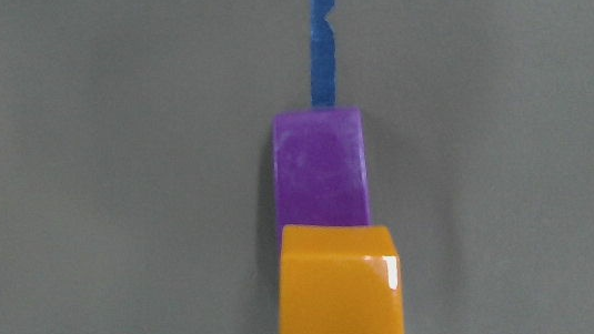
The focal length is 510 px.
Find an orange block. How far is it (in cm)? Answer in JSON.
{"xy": [341, 282], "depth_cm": 13.1}
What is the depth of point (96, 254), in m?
0.21
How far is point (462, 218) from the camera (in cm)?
19.7
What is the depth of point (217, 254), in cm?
20.6
